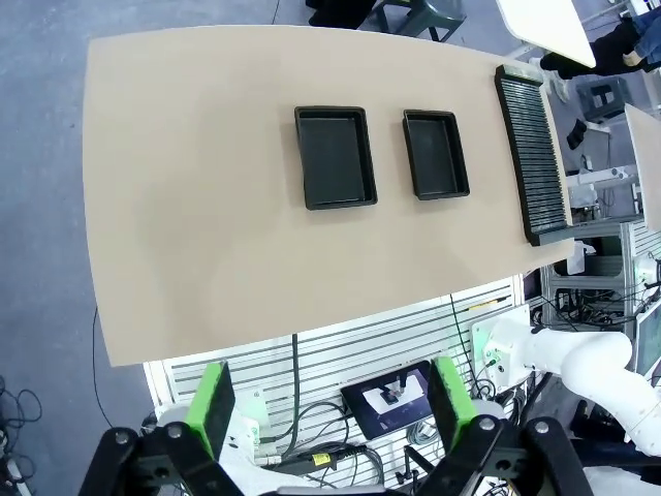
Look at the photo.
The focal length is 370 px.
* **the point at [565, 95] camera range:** 90.3 inches
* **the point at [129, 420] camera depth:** 50.1 inches
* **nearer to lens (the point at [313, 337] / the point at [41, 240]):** The point at [313, 337]
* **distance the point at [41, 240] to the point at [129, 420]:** 31.9 inches
